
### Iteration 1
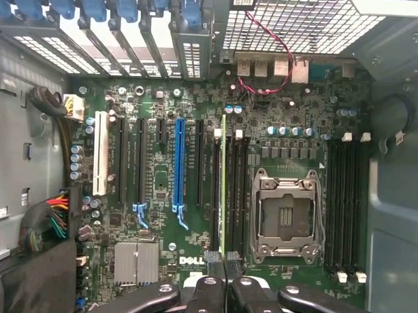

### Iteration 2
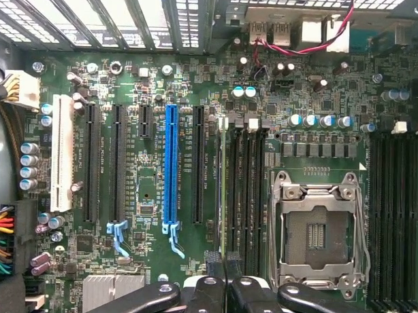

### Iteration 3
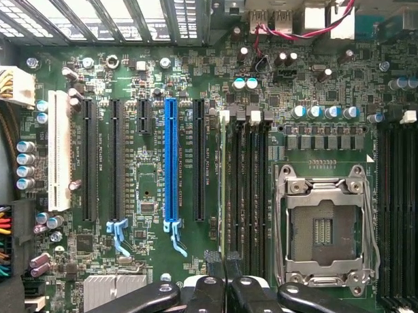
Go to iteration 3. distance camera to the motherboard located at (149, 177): 20.6 centimeters
